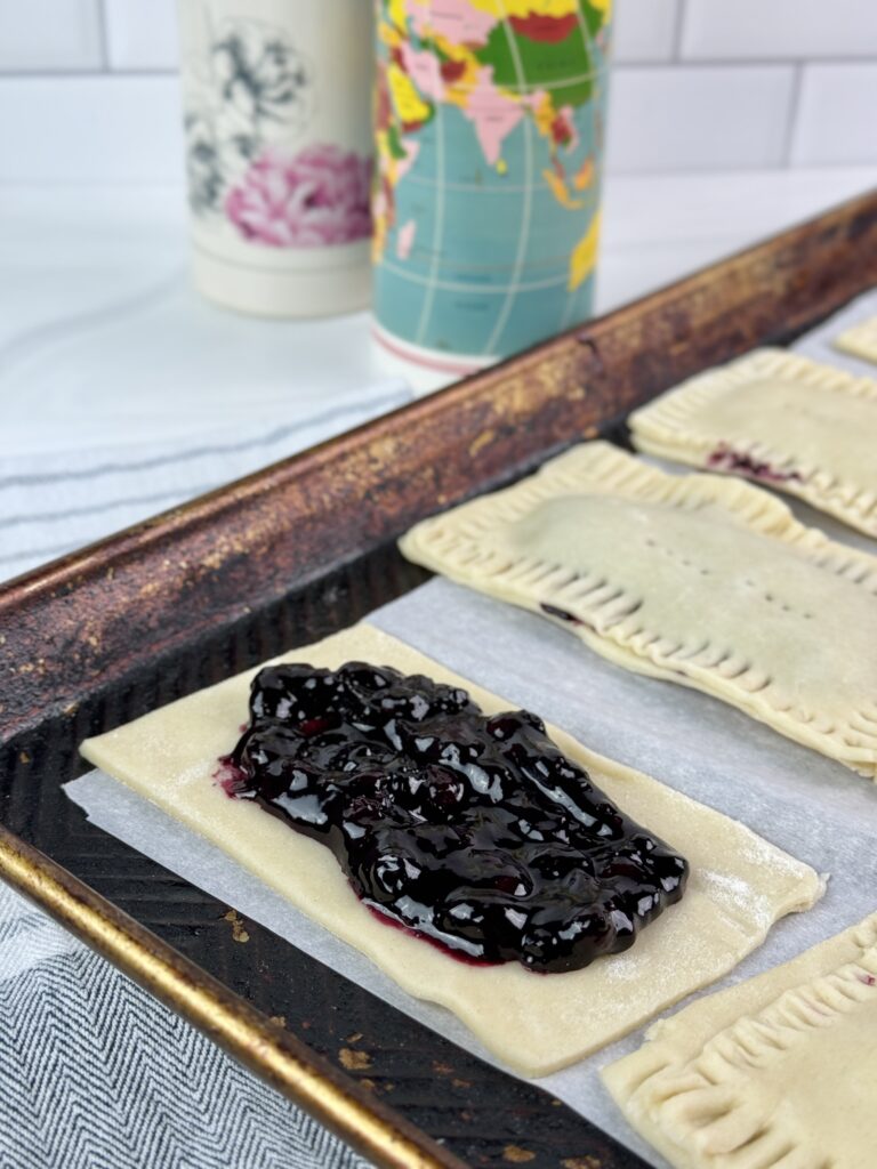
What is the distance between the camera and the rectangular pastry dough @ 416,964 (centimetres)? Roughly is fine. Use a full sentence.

Measured from the camera, the rectangular pastry dough @ 416,964 is 41 centimetres away.

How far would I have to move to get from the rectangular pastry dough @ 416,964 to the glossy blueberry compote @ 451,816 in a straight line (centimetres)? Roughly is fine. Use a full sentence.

Between the rectangular pastry dough @ 416,964 and the glossy blueberry compote @ 451,816, the distance is 3 centimetres.

